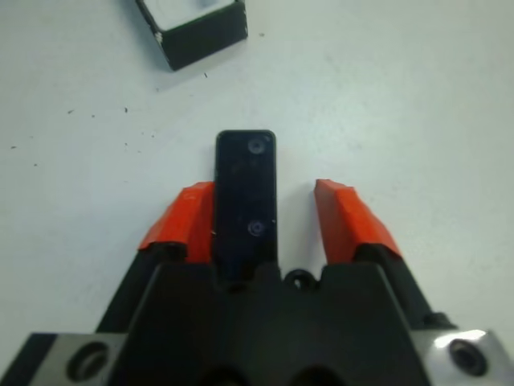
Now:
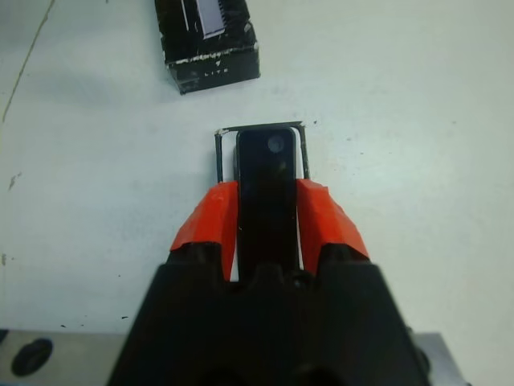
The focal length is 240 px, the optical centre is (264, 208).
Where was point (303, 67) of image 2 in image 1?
out of view
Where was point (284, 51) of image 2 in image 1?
out of view
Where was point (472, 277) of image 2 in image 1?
out of view
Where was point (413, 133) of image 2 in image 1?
out of view
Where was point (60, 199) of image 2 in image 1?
out of view
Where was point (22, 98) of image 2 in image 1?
out of view
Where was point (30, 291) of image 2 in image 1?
out of view
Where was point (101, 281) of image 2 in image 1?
[42, 103]
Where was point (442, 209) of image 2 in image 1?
out of view
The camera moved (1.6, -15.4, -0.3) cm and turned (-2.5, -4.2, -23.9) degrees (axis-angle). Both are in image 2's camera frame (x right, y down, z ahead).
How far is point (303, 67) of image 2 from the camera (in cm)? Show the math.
In image 1: out of view, so can't triangulate
Depth ≈ 16.2 cm
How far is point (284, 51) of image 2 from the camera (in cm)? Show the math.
In image 1: out of view, so can't triangulate
Depth ≈ 16.5 cm
